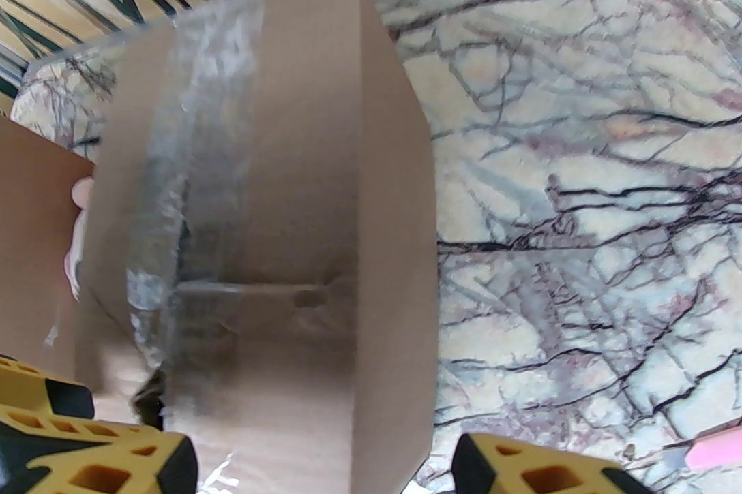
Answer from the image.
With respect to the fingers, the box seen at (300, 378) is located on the left.
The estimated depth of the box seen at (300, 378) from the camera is 13 cm.
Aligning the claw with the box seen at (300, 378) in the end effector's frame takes 1 cm left and 3 cm down.
